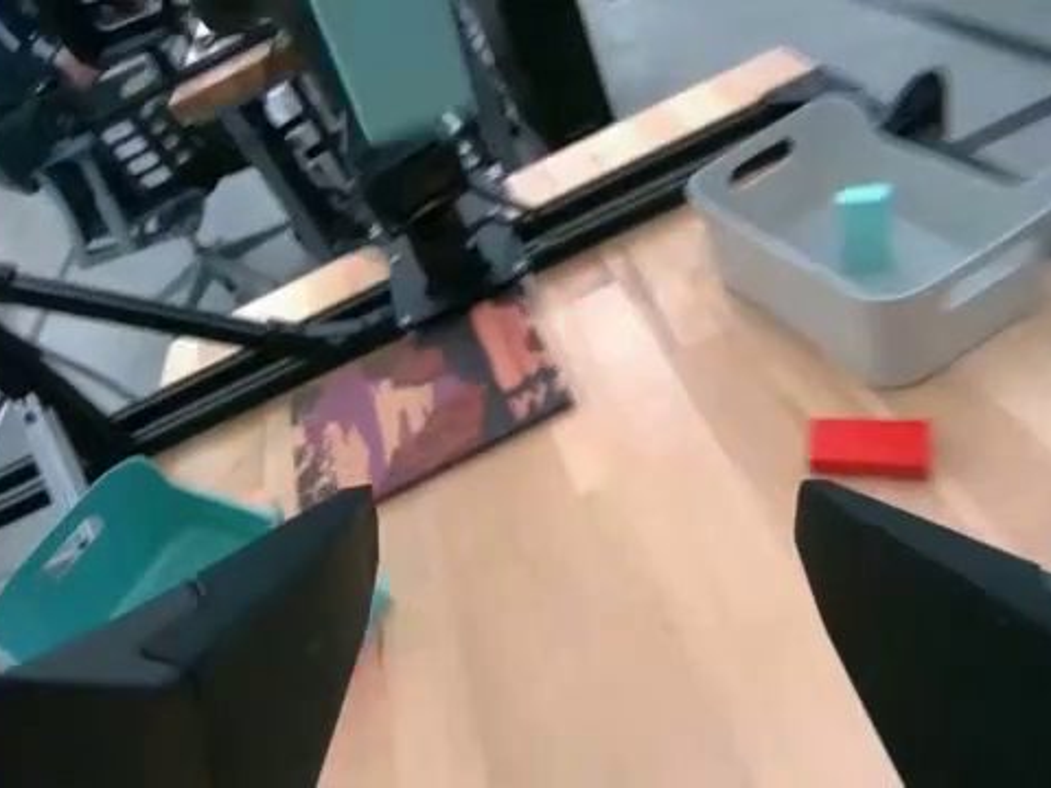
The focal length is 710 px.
(1) Judging by the image, how wide do you think the red block is? Answer in mm. Tell me briefly.
Solution: Something like 33 mm.
(2) Work out how far the red block is from the camera's viewpoint. Answer in mm. Tell me briefly.
Solution: Estimated at 381 mm.
